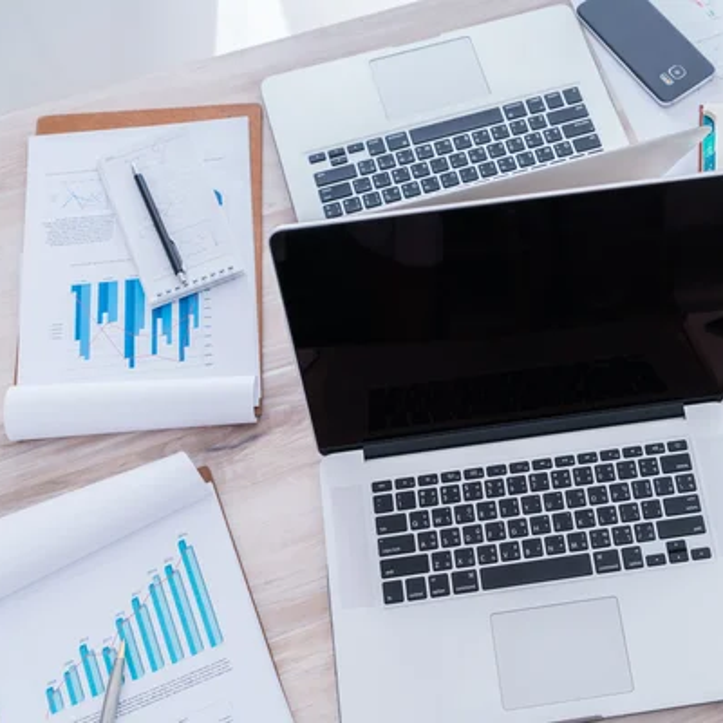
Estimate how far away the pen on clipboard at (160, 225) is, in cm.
111.5
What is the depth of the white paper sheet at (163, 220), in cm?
113.5
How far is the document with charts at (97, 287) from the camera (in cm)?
109.7
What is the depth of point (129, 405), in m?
1.039
